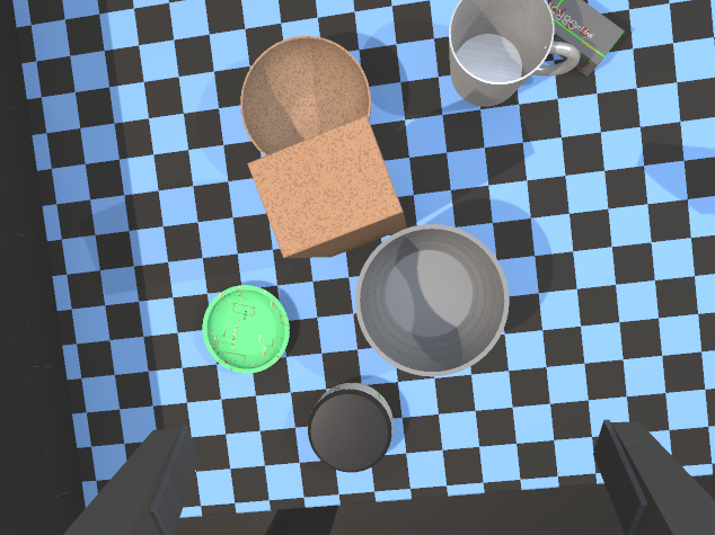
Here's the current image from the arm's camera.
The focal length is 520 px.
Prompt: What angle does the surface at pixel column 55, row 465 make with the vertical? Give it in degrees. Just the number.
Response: 0

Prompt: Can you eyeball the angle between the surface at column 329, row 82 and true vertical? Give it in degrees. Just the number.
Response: 44

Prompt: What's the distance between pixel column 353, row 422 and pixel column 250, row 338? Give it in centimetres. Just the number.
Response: 14.1

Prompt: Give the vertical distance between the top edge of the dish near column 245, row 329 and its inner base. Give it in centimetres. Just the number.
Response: 1.3

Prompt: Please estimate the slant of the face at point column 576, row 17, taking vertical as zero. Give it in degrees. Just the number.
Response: 90

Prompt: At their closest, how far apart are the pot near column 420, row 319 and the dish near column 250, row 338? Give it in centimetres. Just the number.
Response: 8.8

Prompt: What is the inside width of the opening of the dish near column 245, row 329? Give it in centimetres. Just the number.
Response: 8.3

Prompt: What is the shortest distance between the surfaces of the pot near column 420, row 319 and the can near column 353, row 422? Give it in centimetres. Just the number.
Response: 5.4

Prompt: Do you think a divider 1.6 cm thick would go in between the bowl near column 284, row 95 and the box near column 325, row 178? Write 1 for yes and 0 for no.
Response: 0

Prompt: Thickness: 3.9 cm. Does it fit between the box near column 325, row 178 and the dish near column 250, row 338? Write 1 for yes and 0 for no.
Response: 1

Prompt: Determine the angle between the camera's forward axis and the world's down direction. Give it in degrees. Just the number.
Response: 6

